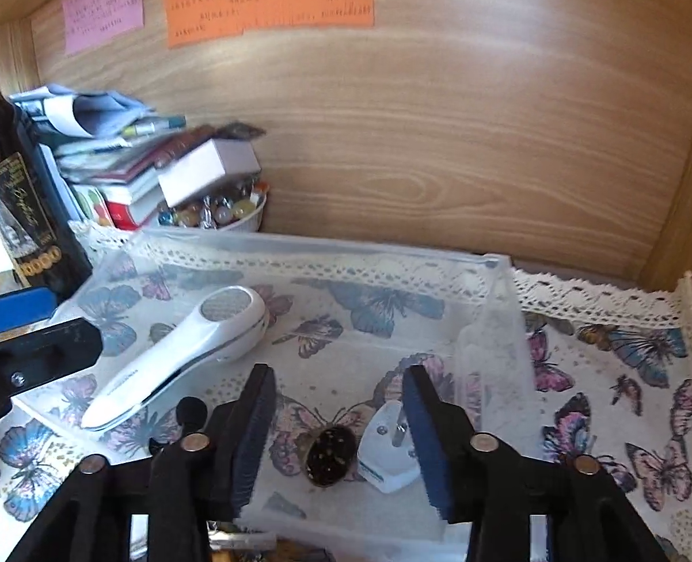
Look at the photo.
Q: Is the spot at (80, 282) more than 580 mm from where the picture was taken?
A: no
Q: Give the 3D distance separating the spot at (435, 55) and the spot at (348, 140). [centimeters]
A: roughly 11.2 cm
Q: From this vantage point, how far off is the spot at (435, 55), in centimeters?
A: roughly 24.1 cm
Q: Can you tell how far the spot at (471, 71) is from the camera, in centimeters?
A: roughly 24.1 cm
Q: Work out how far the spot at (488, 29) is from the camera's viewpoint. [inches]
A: roughly 8.4 in
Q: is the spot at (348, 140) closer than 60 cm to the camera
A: yes
